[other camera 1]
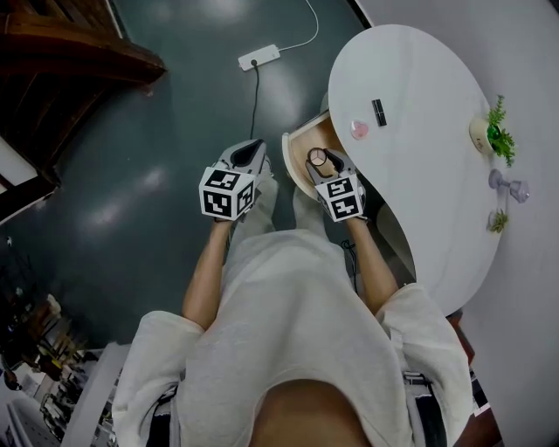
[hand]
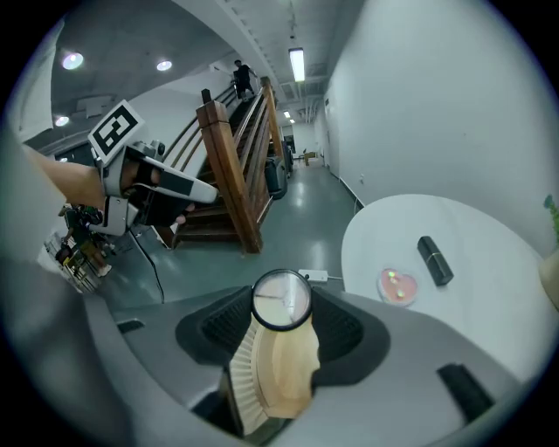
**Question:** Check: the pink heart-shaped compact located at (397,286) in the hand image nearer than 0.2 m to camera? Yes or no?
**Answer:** yes

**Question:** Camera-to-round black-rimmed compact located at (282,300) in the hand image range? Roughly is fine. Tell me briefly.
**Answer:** Maybe 0.1 m.

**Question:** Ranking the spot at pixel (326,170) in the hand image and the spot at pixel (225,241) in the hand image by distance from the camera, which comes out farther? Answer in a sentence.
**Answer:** The spot at pixel (326,170) in the hand image is the farther one.

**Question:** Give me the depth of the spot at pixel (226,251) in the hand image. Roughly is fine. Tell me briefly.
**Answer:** Somewhere near 1.4 m.

